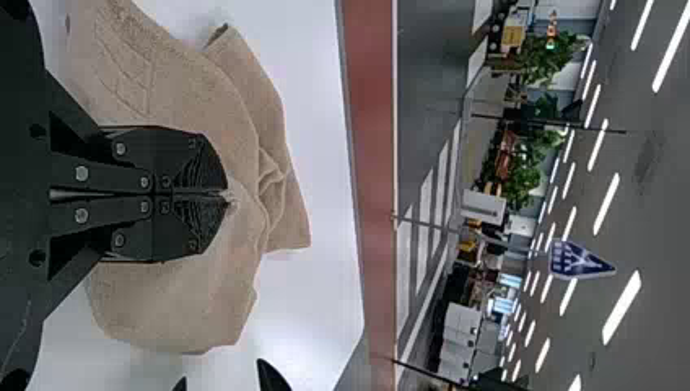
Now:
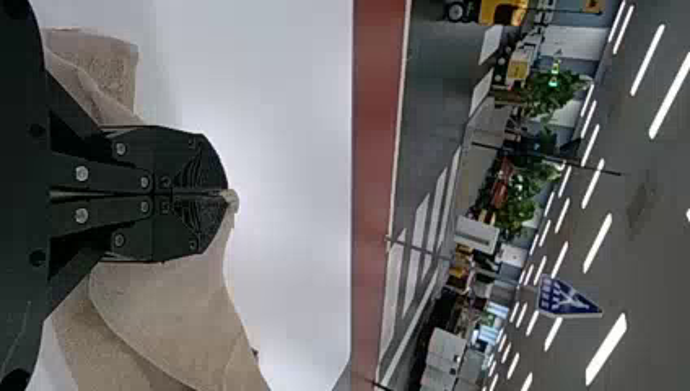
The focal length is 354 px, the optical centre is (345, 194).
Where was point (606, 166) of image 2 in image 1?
[610, 126]
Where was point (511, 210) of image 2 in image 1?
[517, 180]
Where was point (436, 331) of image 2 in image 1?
[451, 306]
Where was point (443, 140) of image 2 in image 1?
[442, 114]
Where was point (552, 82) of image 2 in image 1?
[549, 45]
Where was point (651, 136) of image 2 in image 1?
[655, 89]
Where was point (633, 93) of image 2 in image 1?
[634, 48]
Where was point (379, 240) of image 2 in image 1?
[386, 220]
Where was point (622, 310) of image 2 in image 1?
[635, 268]
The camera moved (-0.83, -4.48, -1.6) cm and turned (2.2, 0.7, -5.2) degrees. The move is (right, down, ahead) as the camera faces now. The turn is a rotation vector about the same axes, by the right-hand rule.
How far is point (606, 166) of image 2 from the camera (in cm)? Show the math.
Match in image 1: (610, 126)
Lens distortion: small
Corrected for the turn = (610, 126) rotated by (-2.2, -0.7, 5.2) degrees = (606, 164)
Parallax in y = 164 − 166 = -2 px, too small to triangulate
Depth ≈ 725.2 cm
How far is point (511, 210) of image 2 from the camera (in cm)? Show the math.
Match in image 1: (517, 180)
Lens distortion: small
Corrected for the turn = (517, 180) rotated by (-2.2, -0.7, 5.2) degrees = (512, 209)
Parallax in x = 512 − 511 = 1 px, too small to triangulate
Depth ≈ 1039.6 cm
